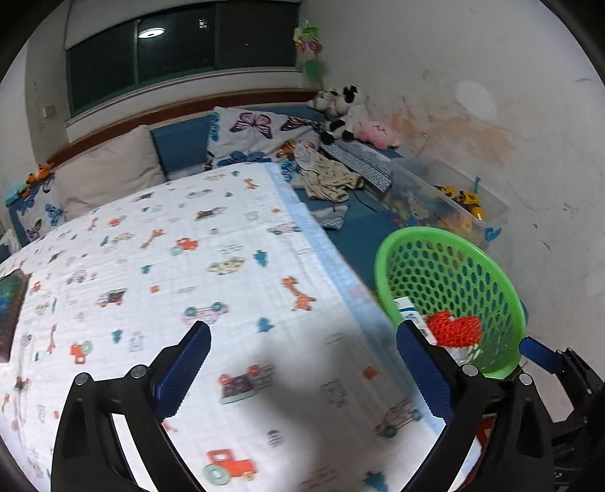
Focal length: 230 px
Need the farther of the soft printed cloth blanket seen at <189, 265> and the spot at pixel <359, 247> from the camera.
spot at pixel <359, 247>

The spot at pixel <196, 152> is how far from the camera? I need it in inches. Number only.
40.5

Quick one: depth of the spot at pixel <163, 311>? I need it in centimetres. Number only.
23.1

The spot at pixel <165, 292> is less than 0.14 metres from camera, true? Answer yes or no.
no

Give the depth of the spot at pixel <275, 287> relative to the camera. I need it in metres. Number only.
0.266

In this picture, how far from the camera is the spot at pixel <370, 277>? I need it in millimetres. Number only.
680

